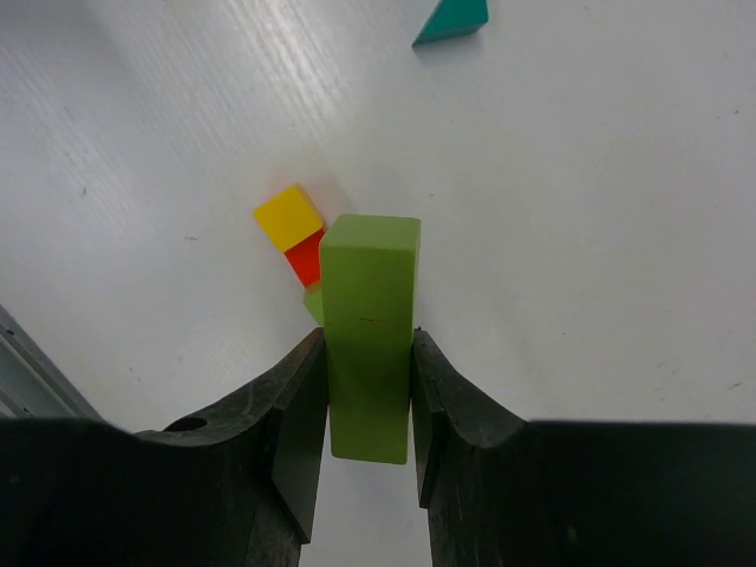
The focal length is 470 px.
What's the physical length of the lime-green block seen at [369, 253], in centimetres? A rough figure will do.

About 7 cm, I think.

What depth would a depth sensor at the camera report for the teal block seen at [455, 18], in centimetres? A rough figure will do.

It's roughly 22 cm from the lens.

Work out how far the lime-green block seen at [369, 253] is from the camera's viewpoint. In centimetres, please. A rough figure will do.

11 cm.

Do you know how wide the lime-green block seen at [369, 253] is, in centimetres? A rough figure will do.

2 cm wide.

